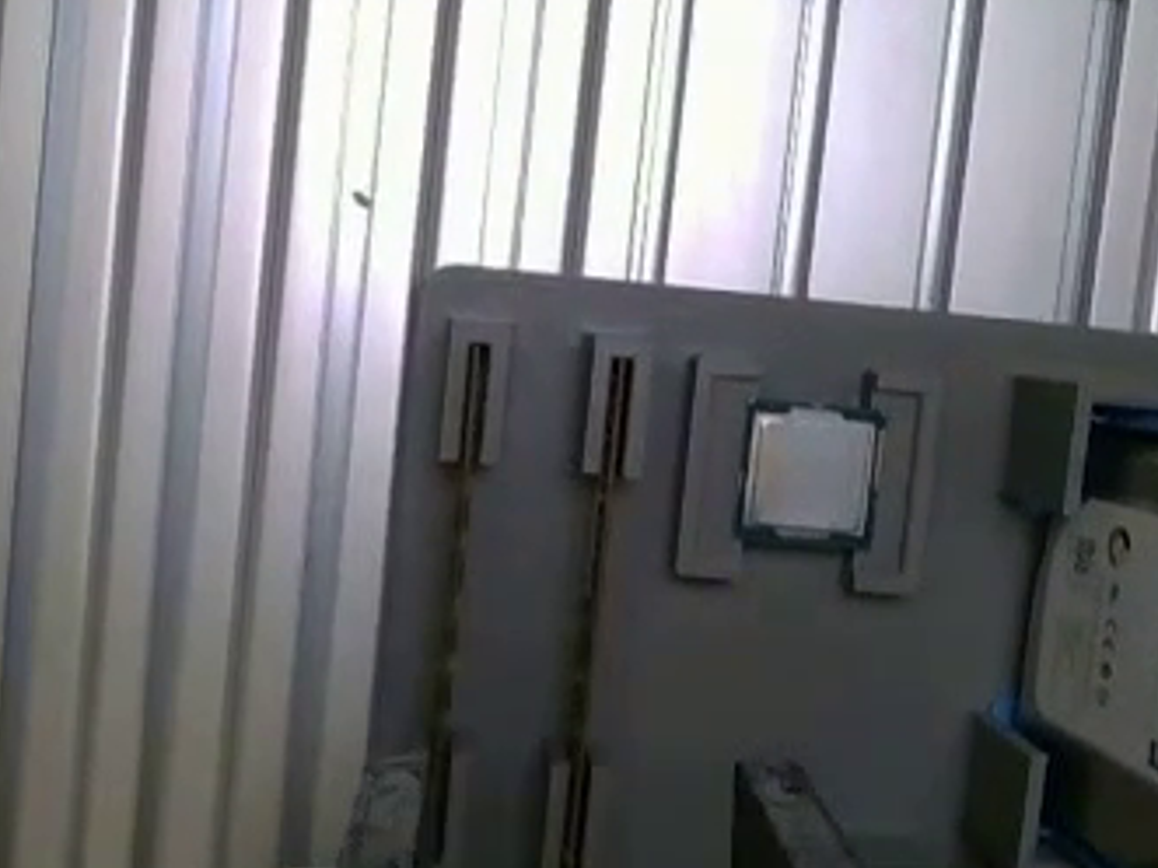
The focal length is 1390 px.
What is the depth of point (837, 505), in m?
0.360
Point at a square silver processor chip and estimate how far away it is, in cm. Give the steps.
Position in the image: (809, 456)
Edges: (803, 542), (815, 407)
Size in pixels = √((815 - 803)² + (542 - 407)²) = 136 px
Real size ≈ 3.6 cm
Distance from the camera = focal length × real size / size in pixels = 1390 × 3.6 / 136 = 36.8 cm
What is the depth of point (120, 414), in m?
0.373
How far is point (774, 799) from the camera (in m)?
0.144
